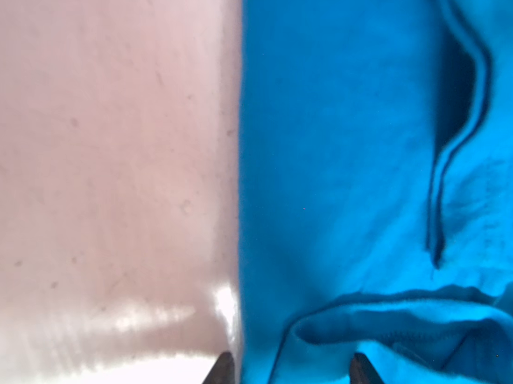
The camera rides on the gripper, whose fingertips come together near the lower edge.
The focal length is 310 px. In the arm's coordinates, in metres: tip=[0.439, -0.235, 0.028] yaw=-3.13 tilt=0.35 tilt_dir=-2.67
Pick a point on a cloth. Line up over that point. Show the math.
Cloth: pixel (490, 99)
Where the gripper would land: (284, 362)
Error right in the picture ≈ 0.040 m
Error up in the picture ≈ 0.075 m
Picture right, in the arm's axes = (cos(yaw), sin(yaw)) = (cos(-3.13), sin(-3.13)) = (-1.000, -0.012)
Picture up, in the arm's axes = (-sin(yaw), cos(yaw)) = (0.012, -1.000)
Move = error right × picture right + error up × picture up = 0.040 × (-1.000, -0.012) + 0.075 × (0.012, -1.000) = (-0.039, -0.075) m
Target = tip + move = (0.439, -0.235) + (-0.039, -0.075) = (0.400, -0.310) m
Distance to move = √((-0.039)² + (-0.075)²) = 0.085 m
Lined up to begin with (within 0.02 m)? 0.085 ≥ 0.02, so no
